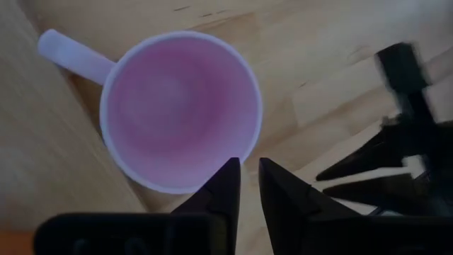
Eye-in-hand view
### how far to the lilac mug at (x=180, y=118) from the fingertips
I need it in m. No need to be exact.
0.11

